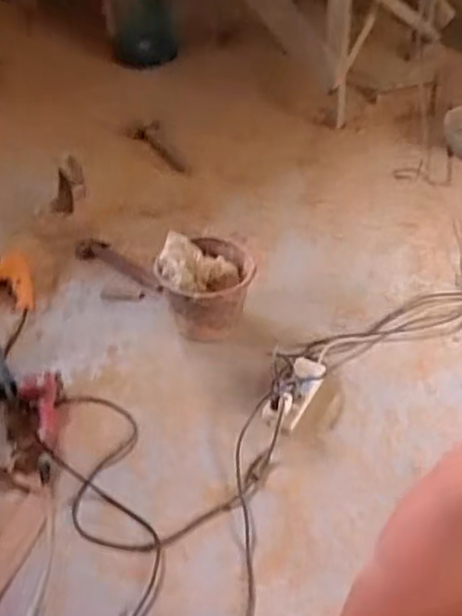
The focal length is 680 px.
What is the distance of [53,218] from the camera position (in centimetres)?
187.2

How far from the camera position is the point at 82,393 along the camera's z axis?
4.988 feet

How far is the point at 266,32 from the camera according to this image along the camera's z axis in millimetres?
2199

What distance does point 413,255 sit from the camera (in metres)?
1.863

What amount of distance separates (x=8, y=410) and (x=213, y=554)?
52.2 cm

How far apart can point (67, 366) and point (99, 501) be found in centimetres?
39.5

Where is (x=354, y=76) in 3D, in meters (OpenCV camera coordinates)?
(0.393, -0.735, 2.230)

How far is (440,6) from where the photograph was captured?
2.111m

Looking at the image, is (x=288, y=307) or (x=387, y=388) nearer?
(x=387, y=388)

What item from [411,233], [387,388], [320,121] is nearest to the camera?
[387,388]

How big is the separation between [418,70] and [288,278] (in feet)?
3.396

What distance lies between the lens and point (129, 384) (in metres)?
1.518

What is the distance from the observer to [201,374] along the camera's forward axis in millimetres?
1512

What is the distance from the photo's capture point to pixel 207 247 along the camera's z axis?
5.316ft

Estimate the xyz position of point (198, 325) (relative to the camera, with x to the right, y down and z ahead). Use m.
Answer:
(-0.077, 0.043, 1.587)

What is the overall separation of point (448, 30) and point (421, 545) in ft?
7.181

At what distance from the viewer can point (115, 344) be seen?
1643mm

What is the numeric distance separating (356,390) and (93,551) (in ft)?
2.237

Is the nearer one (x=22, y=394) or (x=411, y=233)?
(x=22, y=394)

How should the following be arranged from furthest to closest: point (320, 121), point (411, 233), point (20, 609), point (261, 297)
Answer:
point (320, 121) → point (411, 233) → point (261, 297) → point (20, 609)

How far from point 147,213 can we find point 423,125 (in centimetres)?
87.6

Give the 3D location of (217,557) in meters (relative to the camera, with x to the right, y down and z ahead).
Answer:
(-0.025, 0.475, 1.255)

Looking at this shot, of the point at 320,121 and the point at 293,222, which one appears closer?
the point at 293,222
